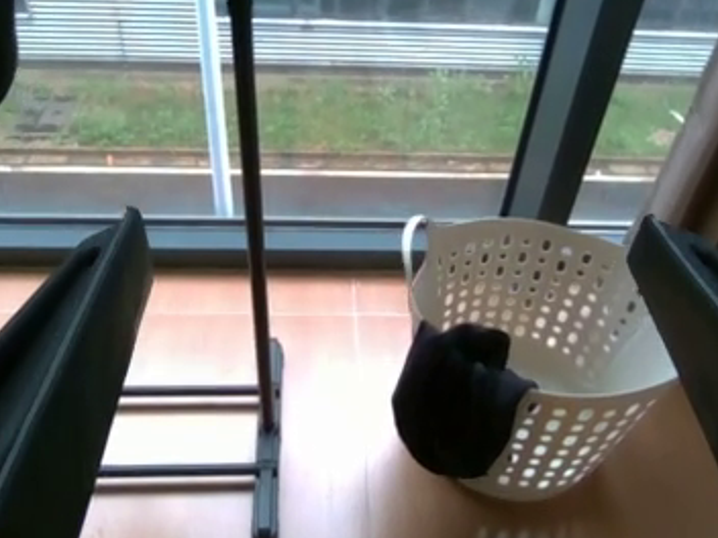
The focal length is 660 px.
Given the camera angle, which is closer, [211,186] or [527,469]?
[527,469]

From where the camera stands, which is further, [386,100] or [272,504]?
[386,100]

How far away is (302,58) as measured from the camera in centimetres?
124.0

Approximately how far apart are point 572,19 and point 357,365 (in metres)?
0.741

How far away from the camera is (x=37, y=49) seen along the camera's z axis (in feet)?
3.891

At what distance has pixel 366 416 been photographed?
47.52 inches

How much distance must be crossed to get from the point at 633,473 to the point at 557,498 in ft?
0.510

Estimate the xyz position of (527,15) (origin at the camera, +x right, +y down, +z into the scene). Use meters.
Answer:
(0.310, -0.467, 1.217)

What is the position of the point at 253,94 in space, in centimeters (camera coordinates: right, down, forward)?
(-11.4, -18.9, 71.5)

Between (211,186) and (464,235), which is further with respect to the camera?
(211,186)

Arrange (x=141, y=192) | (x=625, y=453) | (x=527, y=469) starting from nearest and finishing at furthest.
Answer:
1. (x=527, y=469)
2. (x=625, y=453)
3. (x=141, y=192)

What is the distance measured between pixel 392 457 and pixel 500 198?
661 millimetres

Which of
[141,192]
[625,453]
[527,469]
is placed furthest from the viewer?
[141,192]

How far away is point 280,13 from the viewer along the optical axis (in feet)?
3.857

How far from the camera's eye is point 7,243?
1.370 meters

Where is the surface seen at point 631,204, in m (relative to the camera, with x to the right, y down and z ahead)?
(0.606, -0.142, 1.473)

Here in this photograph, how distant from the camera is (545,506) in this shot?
1.115m

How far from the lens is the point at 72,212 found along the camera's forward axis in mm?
1446

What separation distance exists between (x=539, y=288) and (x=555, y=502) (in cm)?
37.5

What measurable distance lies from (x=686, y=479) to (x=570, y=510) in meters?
0.234

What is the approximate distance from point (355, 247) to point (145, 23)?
2.004 feet

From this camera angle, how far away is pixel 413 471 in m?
1.139

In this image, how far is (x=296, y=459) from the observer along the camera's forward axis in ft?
3.720
